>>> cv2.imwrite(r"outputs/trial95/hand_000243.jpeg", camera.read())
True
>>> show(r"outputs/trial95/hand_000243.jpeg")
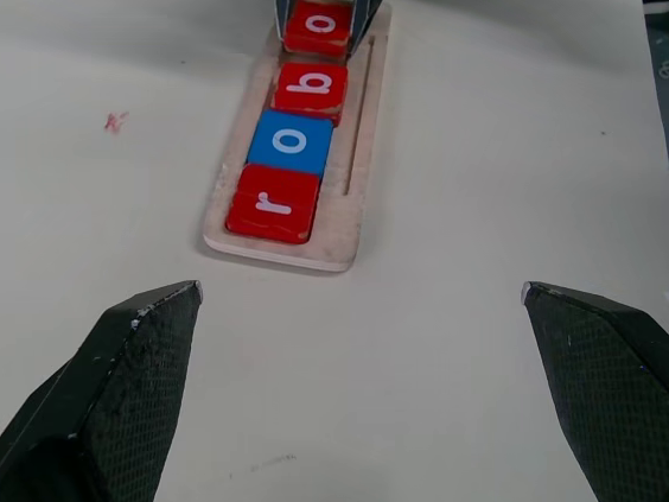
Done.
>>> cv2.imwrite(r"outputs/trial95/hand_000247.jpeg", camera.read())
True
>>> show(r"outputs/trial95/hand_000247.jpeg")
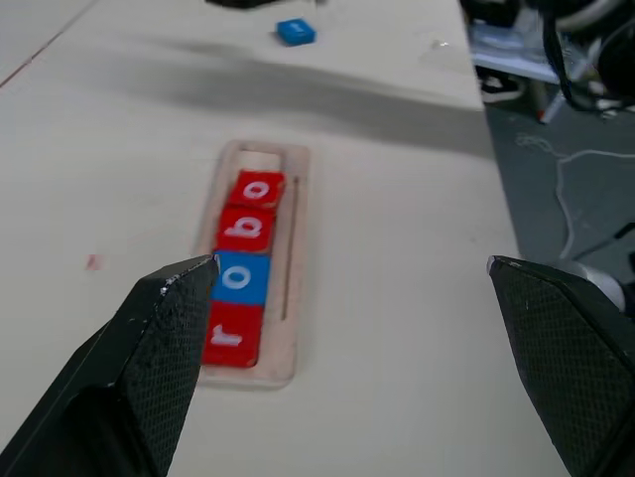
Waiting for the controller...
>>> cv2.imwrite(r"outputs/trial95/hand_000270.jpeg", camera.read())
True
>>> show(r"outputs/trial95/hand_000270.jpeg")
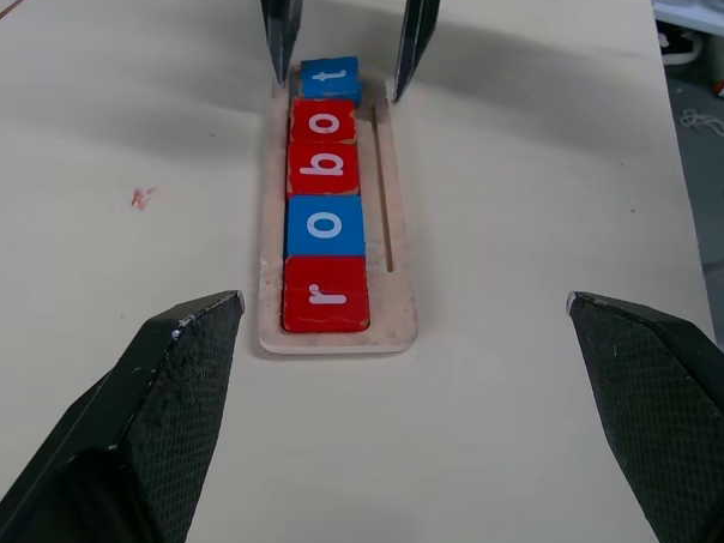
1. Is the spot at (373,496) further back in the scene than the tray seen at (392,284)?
no
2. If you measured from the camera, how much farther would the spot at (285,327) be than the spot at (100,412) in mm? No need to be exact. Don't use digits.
one hundred eight millimetres
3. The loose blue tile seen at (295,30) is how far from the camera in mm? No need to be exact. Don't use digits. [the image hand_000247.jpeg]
three hundred fifty-eight millimetres
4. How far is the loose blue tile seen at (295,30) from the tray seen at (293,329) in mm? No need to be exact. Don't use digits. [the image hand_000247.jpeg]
two hundred eighty-six millimetres
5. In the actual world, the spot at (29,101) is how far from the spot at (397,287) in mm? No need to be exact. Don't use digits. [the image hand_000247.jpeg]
two hundred seventy-one millimetres
